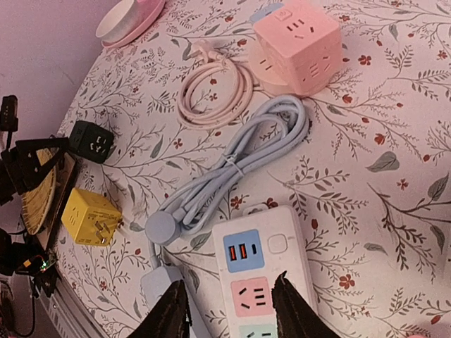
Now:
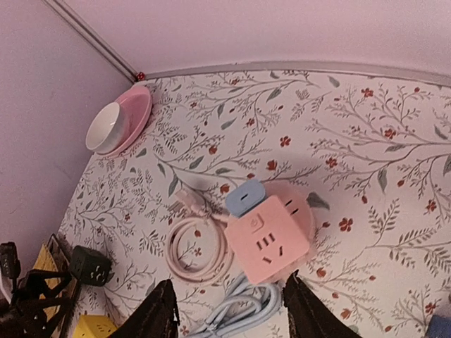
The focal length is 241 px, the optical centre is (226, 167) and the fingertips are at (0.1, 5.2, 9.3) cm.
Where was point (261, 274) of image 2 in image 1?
[294, 48]
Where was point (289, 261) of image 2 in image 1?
[322, 35]
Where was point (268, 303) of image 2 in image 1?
[296, 125]
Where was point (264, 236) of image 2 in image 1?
[294, 22]
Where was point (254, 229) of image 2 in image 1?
[283, 17]
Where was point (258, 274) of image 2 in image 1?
[291, 50]
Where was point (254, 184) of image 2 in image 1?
[276, 5]
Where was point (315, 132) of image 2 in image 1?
out of view
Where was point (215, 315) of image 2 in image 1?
[236, 142]
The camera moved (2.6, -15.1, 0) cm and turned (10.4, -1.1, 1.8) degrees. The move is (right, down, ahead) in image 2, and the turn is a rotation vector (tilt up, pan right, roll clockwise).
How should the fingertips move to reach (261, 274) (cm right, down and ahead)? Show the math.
In image 1: (294, 48)
Lens distortion: too large to triangulate
Depth ≈ 18.2 cm
Right of the camera ≈ 2.9 cm
Down from the camera ≈ 8.7 cm
Offset = (right, down, depth) - fingertips = (2.9, 8.7, 18.2) - (0.1, 5.2, 9.3) = (2.8, 3.5, 8.9) cm
Would the fingertips close on that exact spot? no
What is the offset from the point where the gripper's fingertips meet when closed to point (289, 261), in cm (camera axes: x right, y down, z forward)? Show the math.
In image 1: (322, 35)
Lens distortion: too large to triangulate
Depth ≈ 17.7 cm
Right of the camera ≈ 5.0 cm
Down from the camera ≈ 7.5 cm
Offset = (right, down, depth) - fingertips = (5.0, 7.5, 17.7) - (0.1, 5.2, 9.3) = (4.9, 2.3, 8.4) cm
Would the fingertips close on that exact spot? no
